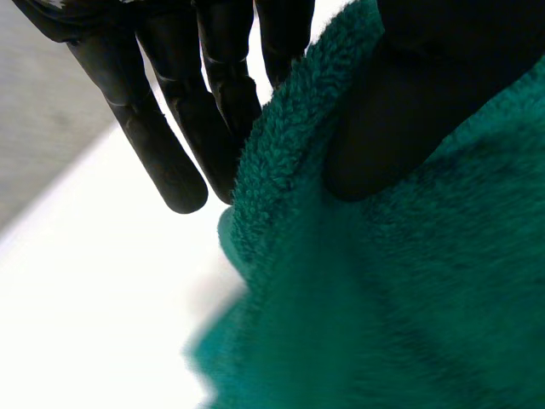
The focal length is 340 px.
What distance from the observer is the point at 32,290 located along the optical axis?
43.9 centimetres

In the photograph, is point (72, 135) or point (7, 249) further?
point (72, 135)

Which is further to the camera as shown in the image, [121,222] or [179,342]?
[121,222]

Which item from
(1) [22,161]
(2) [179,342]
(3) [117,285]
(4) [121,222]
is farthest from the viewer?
(1) [22,161]

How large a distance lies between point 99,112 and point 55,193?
0.21 metres

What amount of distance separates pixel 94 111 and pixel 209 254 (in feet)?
1.65

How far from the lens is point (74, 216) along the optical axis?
0.52 m

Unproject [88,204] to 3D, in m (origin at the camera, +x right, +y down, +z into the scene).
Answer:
(-0.292, -0.004, 0.526)

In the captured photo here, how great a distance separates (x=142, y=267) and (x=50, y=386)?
0.14 m

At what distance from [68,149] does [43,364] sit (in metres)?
0.44

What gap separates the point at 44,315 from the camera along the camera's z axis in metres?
0.40

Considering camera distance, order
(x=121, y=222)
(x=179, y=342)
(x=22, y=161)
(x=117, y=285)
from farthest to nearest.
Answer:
(x=22, y=161) → (x=121, y=222) → (x=117, y=285) → (x=179, y=342)

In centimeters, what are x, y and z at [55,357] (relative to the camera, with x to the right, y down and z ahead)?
(-23.5, 16.2, 35.8)

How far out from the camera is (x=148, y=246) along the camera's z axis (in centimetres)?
42.1

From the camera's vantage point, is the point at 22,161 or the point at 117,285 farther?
the point at 22,161

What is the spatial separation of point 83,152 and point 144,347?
1.635 ft

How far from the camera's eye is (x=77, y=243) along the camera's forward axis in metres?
0.47

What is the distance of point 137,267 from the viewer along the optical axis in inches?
15.92

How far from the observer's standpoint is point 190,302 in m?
0.35

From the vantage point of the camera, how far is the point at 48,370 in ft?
1.15

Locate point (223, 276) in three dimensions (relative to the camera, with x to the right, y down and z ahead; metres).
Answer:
(-0.053, 0.074, 0.357)

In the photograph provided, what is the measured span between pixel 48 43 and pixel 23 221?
1.118 feet

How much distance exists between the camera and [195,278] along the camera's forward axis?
367mm
